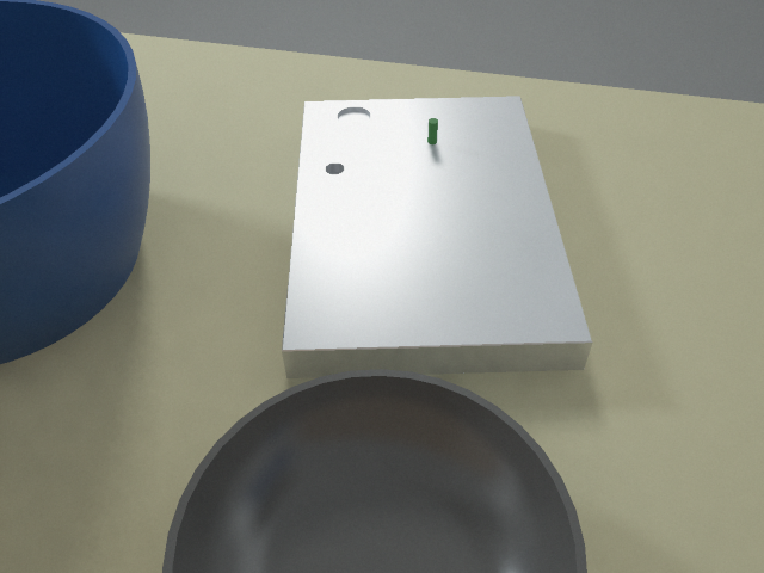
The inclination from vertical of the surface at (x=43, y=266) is 10°.
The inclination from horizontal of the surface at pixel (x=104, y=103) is 77°.
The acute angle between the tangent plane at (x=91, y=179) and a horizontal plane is 87°.
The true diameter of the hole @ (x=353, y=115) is 1.9 centimeters.
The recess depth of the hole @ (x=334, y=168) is 0.6 centimeters.
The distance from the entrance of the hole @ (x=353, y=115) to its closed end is 0.3 centimeters.
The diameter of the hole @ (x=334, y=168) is 1.0 centimeters.
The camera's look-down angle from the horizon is 47°.
